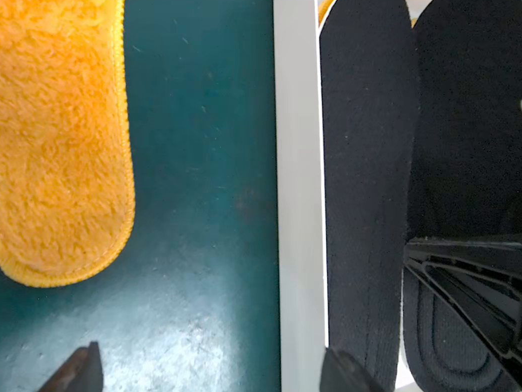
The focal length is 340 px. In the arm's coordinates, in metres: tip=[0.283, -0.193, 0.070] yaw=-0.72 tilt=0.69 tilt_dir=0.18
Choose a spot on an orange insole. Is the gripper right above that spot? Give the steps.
Orange insole: pixel (45, 97)
Where the gripper would land: (154, 310)
Offset right in the picture: about -0.044 m
Offset up in the picture: about 0.082 m
Picture right, in the arm's axes = (cos(yaw), sin(yaw)) = (cos(-0.72), sin(-0.72)) = (0.752, -0.659)
Picture up, in the arm's axes = (-sin(yaw), cos(yaw)) = (0.659, 0.752)
Move = offset right * picture right + offset up * picture up = -0.044 * (0.752, -0.659) + 0.082 * (0.659, 0.752) = (0.021, 0.091) m
New position = tip + move = (0.283, -0.193) + (0.021, 0.091) = (0.304, -0.102) m
Distance to move = sqrt(0.021^2 + 0.091^2) = 0.093 m
Lined up (within 0.02 m)? 0.093 >= 0.02, so no
